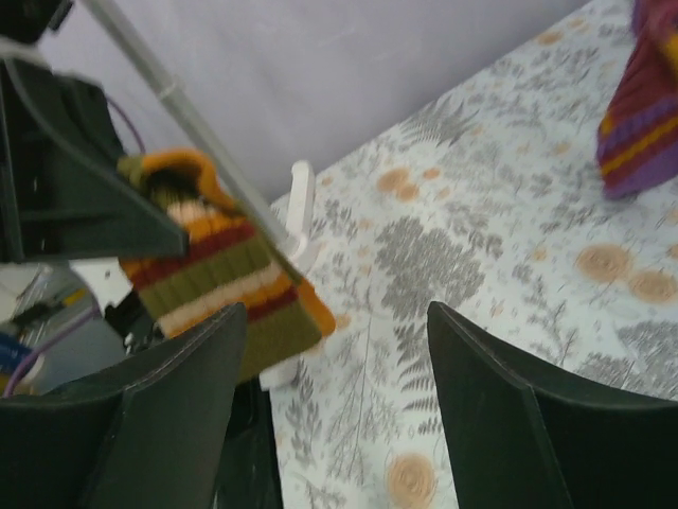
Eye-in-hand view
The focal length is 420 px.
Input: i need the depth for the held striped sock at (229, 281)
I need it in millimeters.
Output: 214 mm
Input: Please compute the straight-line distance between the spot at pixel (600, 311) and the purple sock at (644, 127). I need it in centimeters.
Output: 14.3 cm
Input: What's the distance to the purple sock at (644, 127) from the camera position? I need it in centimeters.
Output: 31.2 cm
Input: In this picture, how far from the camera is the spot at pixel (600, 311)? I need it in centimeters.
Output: 32.3 cm
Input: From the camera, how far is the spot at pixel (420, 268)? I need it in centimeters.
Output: 44.0 cm
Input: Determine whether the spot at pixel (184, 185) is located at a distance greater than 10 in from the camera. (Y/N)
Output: N
